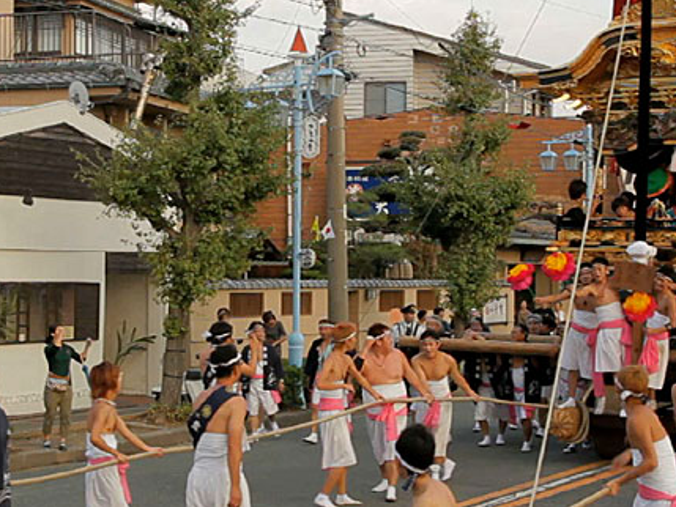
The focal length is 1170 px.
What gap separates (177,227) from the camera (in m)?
19.0

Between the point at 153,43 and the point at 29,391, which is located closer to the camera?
the point at 29,391

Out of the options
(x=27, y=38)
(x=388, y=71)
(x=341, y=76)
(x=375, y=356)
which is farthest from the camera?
(x=388, y=71)

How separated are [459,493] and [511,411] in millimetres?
3623

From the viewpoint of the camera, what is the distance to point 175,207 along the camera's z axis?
17589 mm

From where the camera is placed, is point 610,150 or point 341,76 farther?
point 341,76

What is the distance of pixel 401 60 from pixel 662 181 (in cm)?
2783

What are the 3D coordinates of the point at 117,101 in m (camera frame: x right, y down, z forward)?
(-4.33, -2.99, 23.28)

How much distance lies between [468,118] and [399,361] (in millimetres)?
15726

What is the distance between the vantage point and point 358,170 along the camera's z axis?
37.8 m

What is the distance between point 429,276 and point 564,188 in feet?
39.0

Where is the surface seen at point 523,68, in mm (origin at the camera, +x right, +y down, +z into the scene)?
(6953, -6926, 43553)

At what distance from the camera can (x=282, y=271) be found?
26.6 meters

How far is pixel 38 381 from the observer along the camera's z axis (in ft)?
60.8

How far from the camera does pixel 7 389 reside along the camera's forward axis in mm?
17992

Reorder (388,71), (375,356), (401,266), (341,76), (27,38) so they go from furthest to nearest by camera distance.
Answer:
1. (388,71)
2. (401,266)
3. (27,38)
4. (341,76)
5. (375,356)

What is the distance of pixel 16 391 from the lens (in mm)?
18143

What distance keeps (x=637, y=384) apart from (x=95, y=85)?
1734 cm

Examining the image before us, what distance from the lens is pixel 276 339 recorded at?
17840 millimetres

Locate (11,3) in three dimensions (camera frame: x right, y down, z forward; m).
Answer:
(-7.07, -5.42, 25.85)

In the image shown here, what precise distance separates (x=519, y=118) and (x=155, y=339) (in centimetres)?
2077

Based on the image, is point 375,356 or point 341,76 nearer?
point 375,356

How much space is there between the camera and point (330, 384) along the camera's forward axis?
11.8 metres
